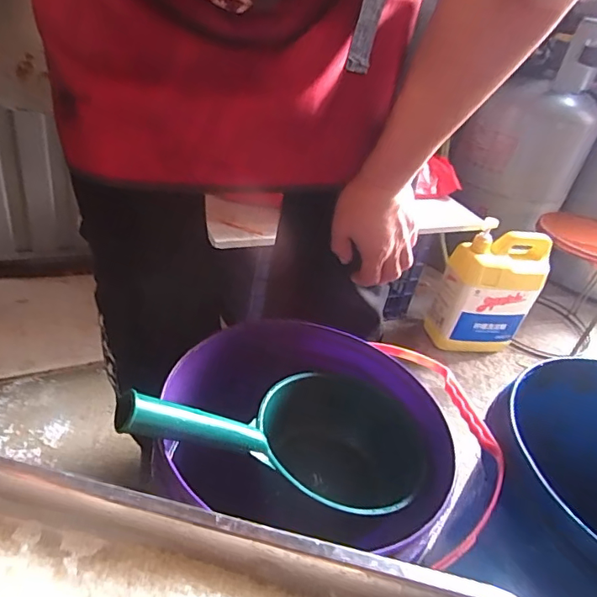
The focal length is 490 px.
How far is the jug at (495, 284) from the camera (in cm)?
115.0
